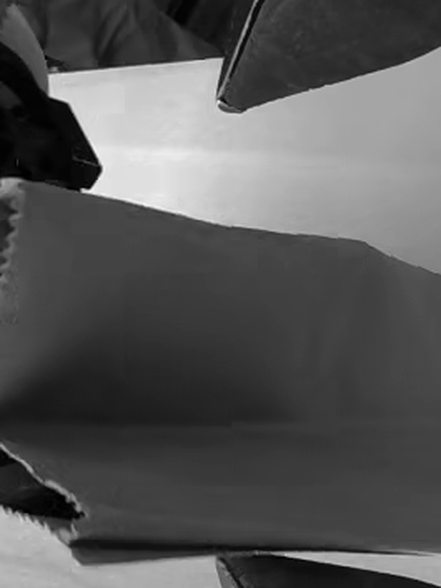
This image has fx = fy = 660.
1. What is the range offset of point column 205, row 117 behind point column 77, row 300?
around 239 mm
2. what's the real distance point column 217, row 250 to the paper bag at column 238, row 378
around 23 mm
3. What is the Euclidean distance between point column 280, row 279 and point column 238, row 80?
around 36 mm
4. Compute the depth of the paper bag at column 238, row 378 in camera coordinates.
around 116 mm
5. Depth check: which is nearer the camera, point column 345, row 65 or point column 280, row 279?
point column 345, row 65
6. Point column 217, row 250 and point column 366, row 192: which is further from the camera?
point column 366, row 192
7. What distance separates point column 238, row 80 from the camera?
around 102 mm
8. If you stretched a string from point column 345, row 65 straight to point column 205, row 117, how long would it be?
around 252 mm
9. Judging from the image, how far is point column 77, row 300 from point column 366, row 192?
around 171 mm
